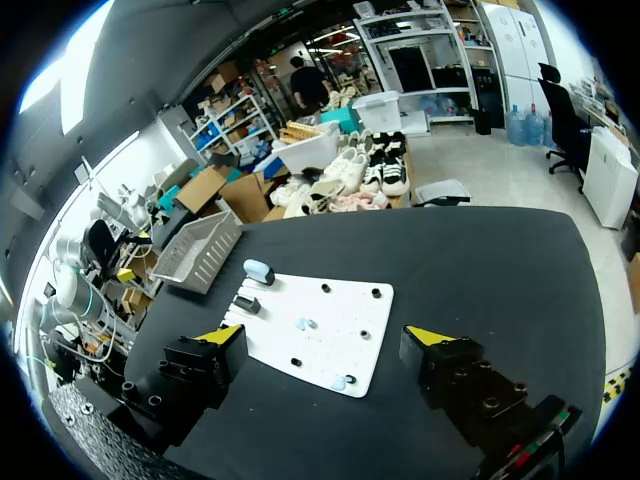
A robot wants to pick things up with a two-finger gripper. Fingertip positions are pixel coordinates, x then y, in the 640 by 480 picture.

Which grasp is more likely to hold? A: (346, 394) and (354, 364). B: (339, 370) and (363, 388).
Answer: A

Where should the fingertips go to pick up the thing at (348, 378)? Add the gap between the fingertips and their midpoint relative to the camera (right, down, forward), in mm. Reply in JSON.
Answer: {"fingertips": [[347, 391], [353, 367]], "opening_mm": 33, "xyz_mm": [32, 154, 218]}

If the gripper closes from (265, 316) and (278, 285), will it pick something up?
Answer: No

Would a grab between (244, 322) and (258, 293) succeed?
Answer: Yes

